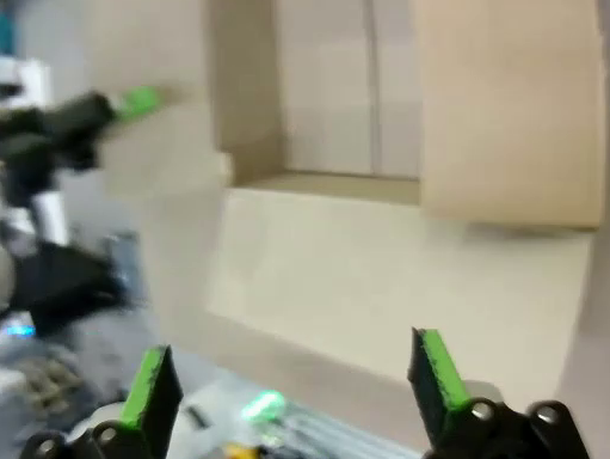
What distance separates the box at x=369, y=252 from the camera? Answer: 14 in
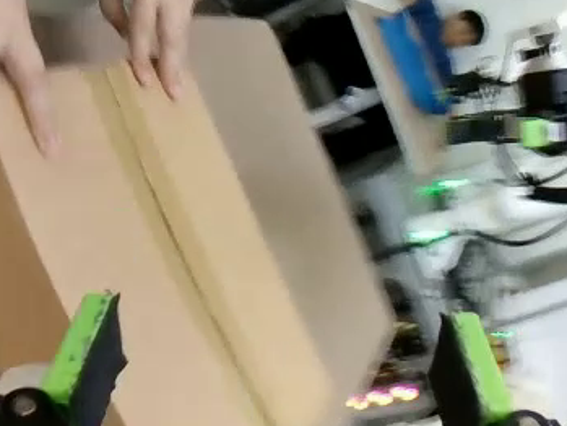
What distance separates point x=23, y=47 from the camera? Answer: 14 in
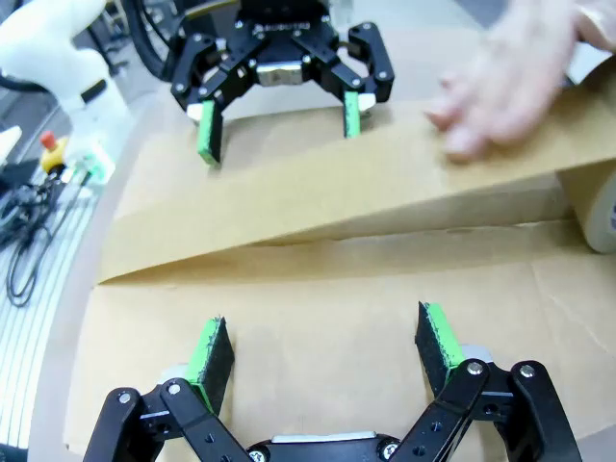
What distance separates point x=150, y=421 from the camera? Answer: 3 in
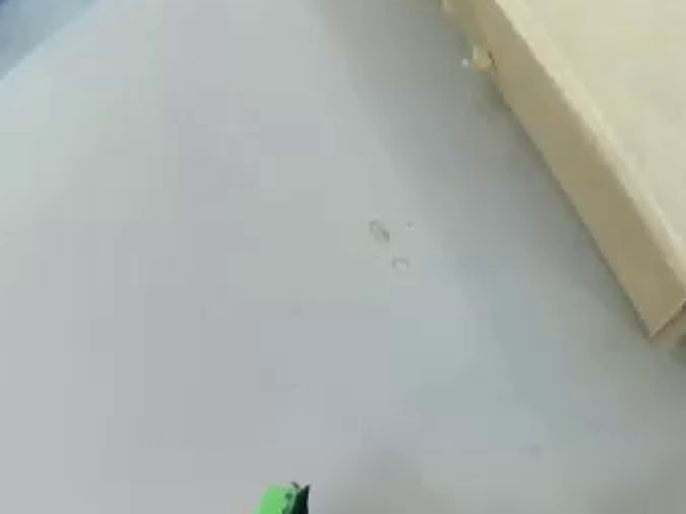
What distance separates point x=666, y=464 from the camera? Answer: 9 in
